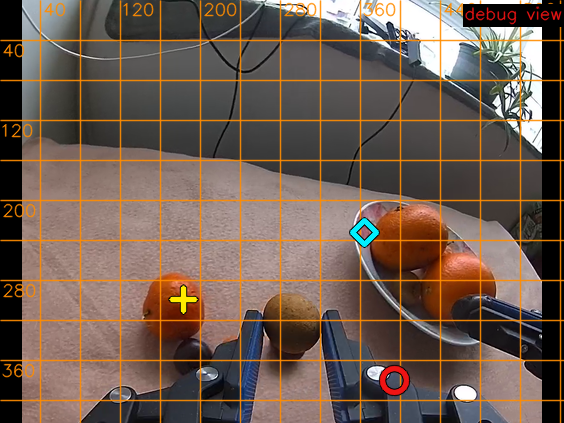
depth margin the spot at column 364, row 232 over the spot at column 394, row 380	19.2 centimeters.
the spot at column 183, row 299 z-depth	14.7 centimeters.
